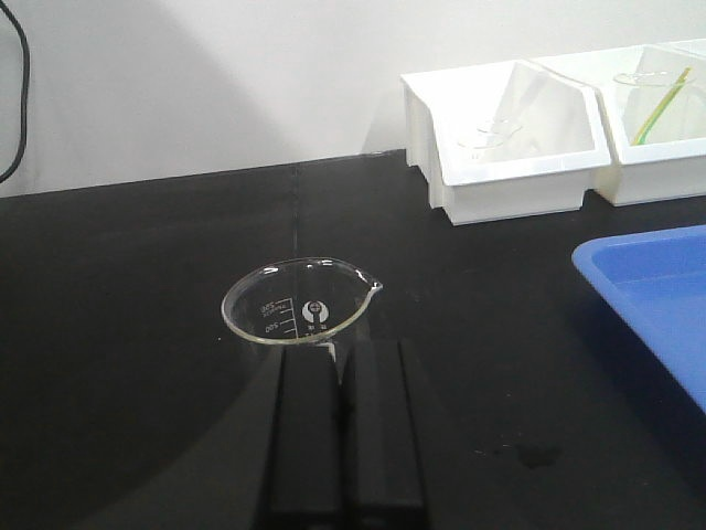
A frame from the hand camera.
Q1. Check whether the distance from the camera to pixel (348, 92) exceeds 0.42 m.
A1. yes

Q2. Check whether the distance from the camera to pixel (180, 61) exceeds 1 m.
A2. no

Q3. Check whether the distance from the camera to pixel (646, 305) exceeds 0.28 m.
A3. yes

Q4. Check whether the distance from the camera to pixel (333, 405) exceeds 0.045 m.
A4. yes

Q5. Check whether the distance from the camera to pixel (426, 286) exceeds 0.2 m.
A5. yes

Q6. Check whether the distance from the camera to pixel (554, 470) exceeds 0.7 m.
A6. no

